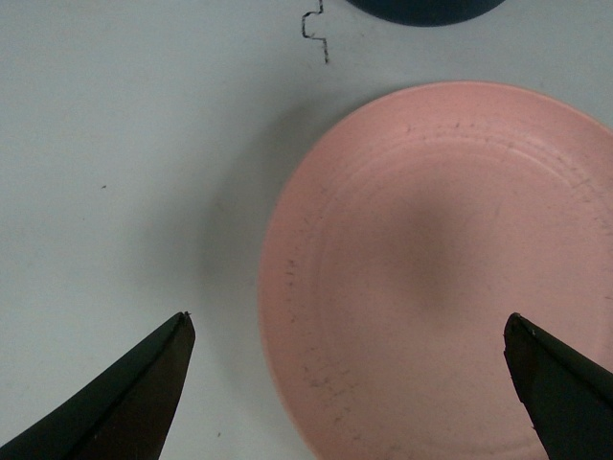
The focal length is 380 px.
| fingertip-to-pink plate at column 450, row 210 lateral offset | 8 centimeters right |
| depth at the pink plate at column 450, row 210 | 22 centimeters |
